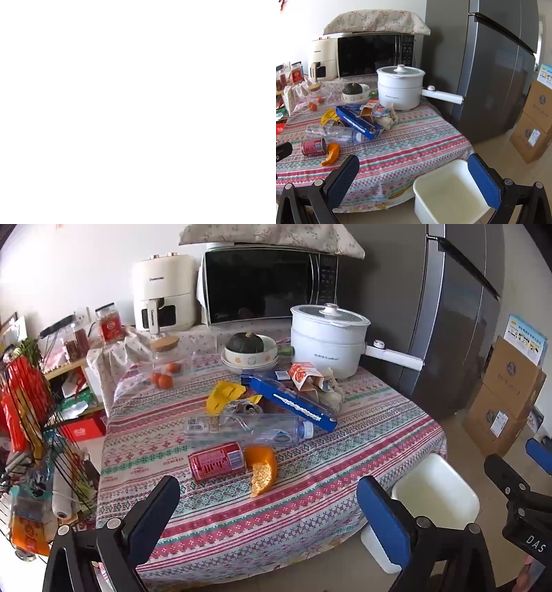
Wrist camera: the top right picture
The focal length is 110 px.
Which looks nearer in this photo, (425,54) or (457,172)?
(457,172)

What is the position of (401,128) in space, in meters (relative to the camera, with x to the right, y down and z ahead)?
(-0.047, 0.055, 0.471)

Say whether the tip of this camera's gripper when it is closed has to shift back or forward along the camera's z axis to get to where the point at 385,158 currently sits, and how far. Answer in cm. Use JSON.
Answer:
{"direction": "forward", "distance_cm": 21.4}

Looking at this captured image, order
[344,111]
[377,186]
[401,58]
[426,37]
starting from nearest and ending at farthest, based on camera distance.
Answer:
[377,186], [344,111], [401,58], [426,37]

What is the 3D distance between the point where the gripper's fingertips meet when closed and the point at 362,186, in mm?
240

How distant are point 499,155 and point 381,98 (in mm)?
910

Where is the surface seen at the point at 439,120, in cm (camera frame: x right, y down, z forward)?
(11.7, 2.4, 54.7)

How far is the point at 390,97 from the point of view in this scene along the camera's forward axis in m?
0.542

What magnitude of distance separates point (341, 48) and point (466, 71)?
0.677 metres

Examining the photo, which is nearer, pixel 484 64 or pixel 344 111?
pixel 344 111

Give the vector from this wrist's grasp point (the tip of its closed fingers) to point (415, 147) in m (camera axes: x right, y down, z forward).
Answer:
(0.004, 0.069, 0.264)

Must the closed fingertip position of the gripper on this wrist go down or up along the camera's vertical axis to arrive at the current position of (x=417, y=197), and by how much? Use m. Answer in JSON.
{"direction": "down", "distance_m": 0.198}

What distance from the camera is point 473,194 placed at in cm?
35.7

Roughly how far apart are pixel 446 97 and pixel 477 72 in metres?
0.205

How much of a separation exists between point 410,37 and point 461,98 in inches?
17.81

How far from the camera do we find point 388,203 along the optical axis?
33.6 cm

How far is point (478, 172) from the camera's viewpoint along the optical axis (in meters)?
0.081

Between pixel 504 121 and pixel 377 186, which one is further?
pixel 504 121

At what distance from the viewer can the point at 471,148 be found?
41.9cm

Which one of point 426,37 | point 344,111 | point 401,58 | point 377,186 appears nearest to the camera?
point 377,186

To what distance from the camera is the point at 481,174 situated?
7.6 cm

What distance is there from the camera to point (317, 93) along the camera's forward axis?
1.633 ft

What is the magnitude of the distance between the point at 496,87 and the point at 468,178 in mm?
563

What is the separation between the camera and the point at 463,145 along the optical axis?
412 millimetres

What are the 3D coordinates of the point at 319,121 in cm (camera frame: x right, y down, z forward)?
(-44.3, 3.1, 44.5)

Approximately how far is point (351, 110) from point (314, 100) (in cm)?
36.6

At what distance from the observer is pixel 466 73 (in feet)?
1.758
